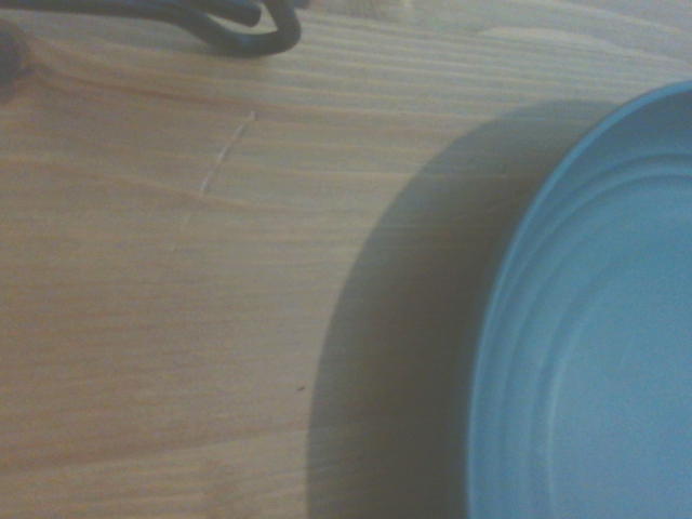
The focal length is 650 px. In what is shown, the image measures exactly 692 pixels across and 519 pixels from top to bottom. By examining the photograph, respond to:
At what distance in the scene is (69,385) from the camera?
120 mm

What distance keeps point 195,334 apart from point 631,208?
0.388 feet

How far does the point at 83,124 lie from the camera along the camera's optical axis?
0.415 feet

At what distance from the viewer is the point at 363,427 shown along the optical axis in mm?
143

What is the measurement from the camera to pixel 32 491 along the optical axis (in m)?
0.115

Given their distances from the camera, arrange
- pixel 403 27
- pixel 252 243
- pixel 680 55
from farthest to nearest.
pixel 680 55 > pixel 403 27 > pixel 252 243

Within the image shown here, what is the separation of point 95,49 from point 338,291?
0.227 ft

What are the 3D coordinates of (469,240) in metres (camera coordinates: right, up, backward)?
(0.031, 0.007, -0.161)

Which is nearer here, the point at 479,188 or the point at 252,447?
the point at 252,447

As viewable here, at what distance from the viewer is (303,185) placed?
5.68 inches

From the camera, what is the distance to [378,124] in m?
0.154

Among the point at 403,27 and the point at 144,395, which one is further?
the point at 403,27

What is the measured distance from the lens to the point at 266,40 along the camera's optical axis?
138 millimetres

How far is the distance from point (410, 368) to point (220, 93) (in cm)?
7.4

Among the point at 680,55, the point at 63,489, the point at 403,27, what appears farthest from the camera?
the point at 680,55

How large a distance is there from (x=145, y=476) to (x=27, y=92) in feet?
0.246

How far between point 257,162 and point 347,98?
0.091 feet

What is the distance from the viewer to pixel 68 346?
120 millimetres

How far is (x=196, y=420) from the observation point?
0.420 feet

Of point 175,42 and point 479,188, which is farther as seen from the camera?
point 479,188

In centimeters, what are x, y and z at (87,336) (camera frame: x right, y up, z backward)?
(-4.7, -1.3, -12.2)

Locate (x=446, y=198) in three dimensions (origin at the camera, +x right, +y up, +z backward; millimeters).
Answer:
(25, 17, -160)

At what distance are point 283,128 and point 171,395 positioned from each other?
0.061 m
